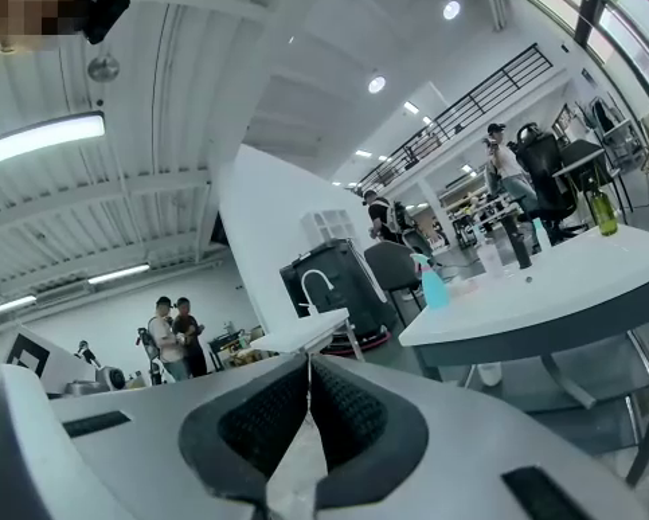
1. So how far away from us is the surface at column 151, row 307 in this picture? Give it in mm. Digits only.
3447
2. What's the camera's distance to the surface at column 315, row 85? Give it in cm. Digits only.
432
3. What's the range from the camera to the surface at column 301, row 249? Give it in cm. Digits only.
317
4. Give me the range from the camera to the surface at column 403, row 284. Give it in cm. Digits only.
158
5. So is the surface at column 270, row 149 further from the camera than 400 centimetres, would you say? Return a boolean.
true
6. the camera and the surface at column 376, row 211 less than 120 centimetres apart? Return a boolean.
false
